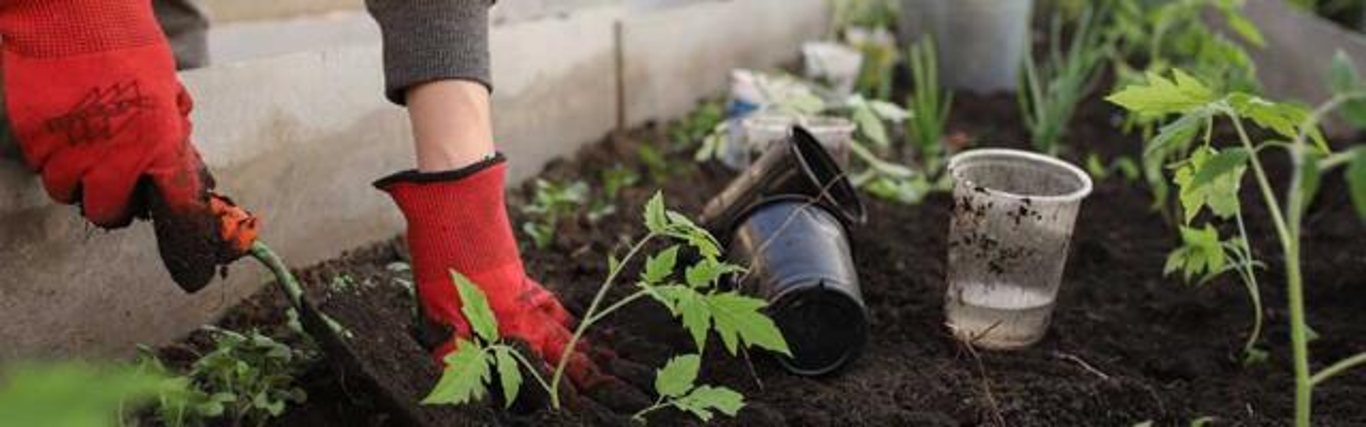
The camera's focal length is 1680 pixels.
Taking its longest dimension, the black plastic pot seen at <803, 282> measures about 9.3 centimeters.
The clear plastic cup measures 6.4 centimeters across.
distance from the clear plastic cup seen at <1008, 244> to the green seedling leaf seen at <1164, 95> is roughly 16.2 centimeters
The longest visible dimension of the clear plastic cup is 10.8 centimeters.
